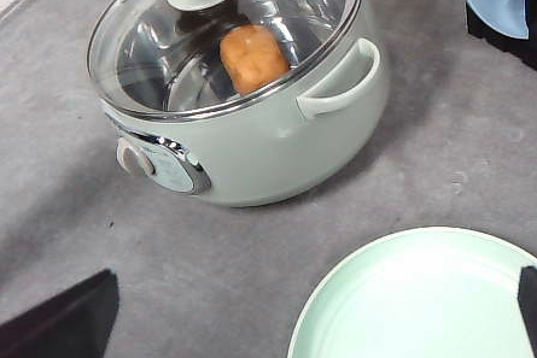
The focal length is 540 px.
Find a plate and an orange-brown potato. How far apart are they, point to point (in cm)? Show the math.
Plate: at (430, 350), depth ≈ 37.0 cm
Orange-brown potato: at (255, 58), depth ≈ 46.9 cm
Offset in the image plane ≈ 25.1 cm
Depth offset = 46.9 − 37.0 = 9.9 cm
Straight-line distance = √(offset in the image plane² + depth offset²) = √(25.1² + 9.9²) = 27.0 cm
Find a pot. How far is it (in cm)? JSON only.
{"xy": [273, 138], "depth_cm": 40.3}
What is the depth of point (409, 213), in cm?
44.6
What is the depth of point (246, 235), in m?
0.475
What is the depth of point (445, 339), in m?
0.372
